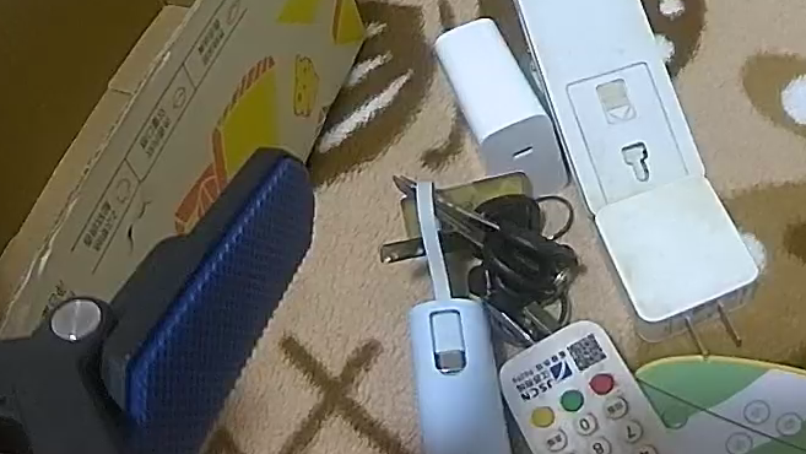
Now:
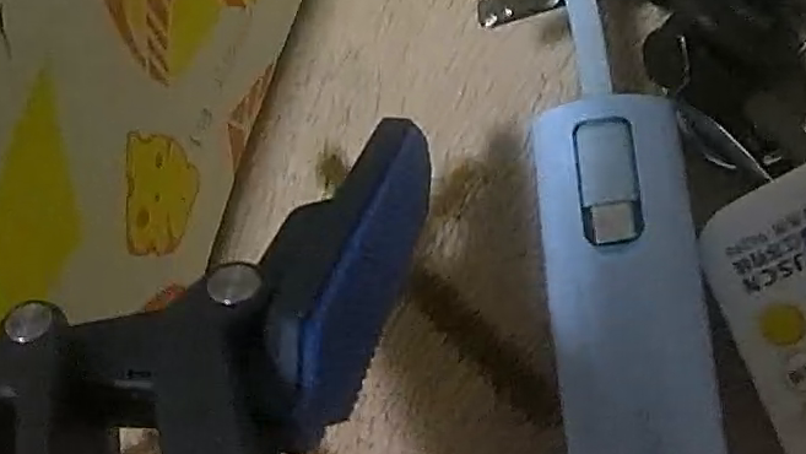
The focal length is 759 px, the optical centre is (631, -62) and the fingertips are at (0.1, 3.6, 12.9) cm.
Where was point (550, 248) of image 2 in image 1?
[418, 374]
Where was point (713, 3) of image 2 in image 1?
[505, 255]
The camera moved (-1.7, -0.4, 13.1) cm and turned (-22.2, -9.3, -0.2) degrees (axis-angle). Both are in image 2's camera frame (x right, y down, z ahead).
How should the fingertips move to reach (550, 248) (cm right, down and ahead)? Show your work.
In image 1: (418, 374)
Lens distortion: too large to triangulate
Estimated depth ≈ 12.2 cm
Right of the camera ≈ -1.4 cm
Down from the camera ≈ 5.3 cm
From the fingertips = (right, down, depth) − fingertips = (-1.4, 5.3, 12.2) − (0.1, 3.6, 12.9) = (-1.5, 1.7, -0.7) cm
Between the fingers? maybe
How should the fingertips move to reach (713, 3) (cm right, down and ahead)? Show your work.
In image 1: (505, 255)
Lens distortion: too large to triangulate
Estimated depth ≈ 13.8 cm
Right of the camera = (x − centre x) × depth / focal length = (713 − 631) × 13.8 / 759 = 1.5 cm
Down from the camera = (y − centre y) × depth / focal length = (3 − (-62)) × 13.8 / 759 = 1.2 cm
From the fingertips = (right, down, depth) − fingertips = (1.5, 1.2, 13.8) − (0.1, 3.6, 12.9) = (1.4, -2.4, 0.9) cm
Between the fingers? no
